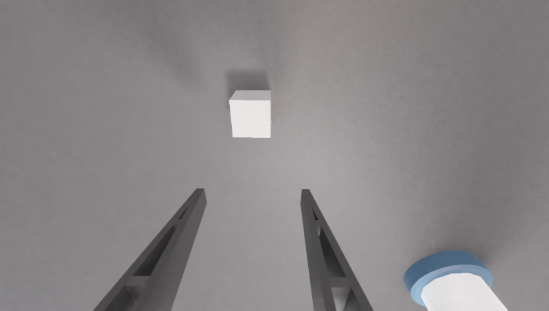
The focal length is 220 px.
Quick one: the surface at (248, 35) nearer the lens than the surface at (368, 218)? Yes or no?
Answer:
Yes
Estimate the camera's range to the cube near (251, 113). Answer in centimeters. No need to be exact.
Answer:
Approx. 15 cm
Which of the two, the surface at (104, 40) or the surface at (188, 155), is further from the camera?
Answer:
The surface at (188, 155)
